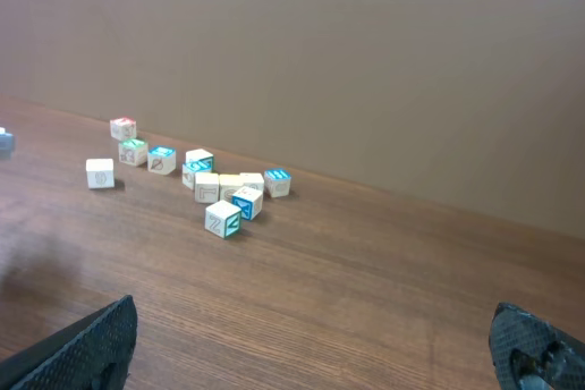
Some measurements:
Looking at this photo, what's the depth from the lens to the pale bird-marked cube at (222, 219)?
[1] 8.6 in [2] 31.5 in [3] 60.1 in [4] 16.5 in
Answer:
4
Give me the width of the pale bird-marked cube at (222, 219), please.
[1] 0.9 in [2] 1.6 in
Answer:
2
